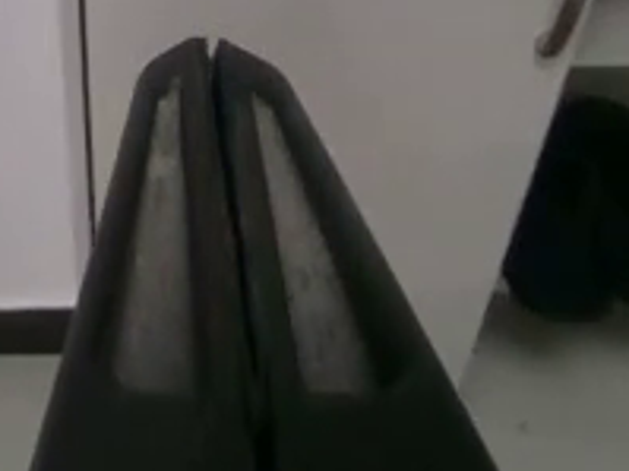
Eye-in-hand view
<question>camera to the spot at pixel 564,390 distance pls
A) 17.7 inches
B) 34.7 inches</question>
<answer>B</answer>
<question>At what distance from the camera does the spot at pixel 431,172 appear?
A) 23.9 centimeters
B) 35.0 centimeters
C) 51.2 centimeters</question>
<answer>C</answer>
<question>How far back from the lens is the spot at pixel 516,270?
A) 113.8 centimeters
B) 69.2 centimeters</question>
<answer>B</answer>
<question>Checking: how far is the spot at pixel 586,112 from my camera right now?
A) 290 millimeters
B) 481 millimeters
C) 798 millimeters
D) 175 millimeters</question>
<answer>C</answer>
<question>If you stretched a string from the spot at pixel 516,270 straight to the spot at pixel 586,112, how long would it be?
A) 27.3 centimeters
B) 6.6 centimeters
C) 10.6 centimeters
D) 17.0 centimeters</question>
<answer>D</answer>
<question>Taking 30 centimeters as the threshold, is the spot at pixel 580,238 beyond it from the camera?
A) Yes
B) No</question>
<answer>A</answer>
